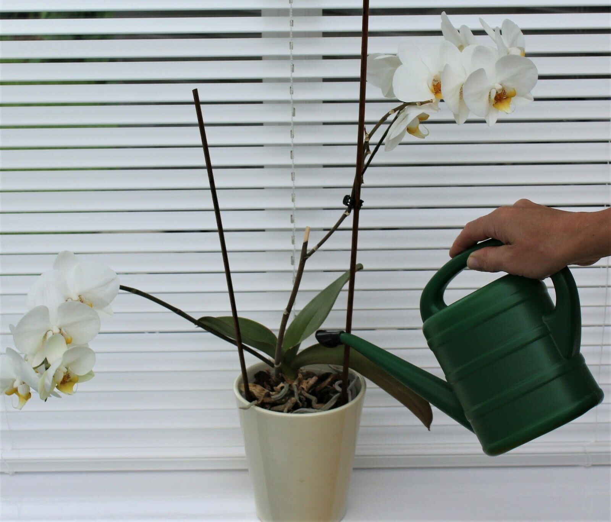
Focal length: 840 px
I want the one farther from the camera, the watering can handle at pixel column 554, row 319 or the orchid flower stem at pixel column 194, row 321. The more distant is the orchid flower stem.
Which object, the green plastic watering can or pixel column 274, row 200, has more distance to the camera? Pixel column 274, row 200 is more distant.
If I'm looking through this camera, how far away is the brown support stake at pixel column 222, row 245? Roughly 91.5 centimetres from the viewpoint.
What is the depth value of the watering can spout? I'd say 87.6 centimetres.
Estimate how far from the lens pixel column 462, row 97 is. 82.1 centimetres, roughly.
Find the distance between the green plastic watering can at pixel column 497, row 357 and the watering can spout at pixel column 403, row 373. Somewhere around 11.1 centimetres.
In this picture, how far from the camera is pixel column 415, row 197? 109.1 centimetres from the camera.
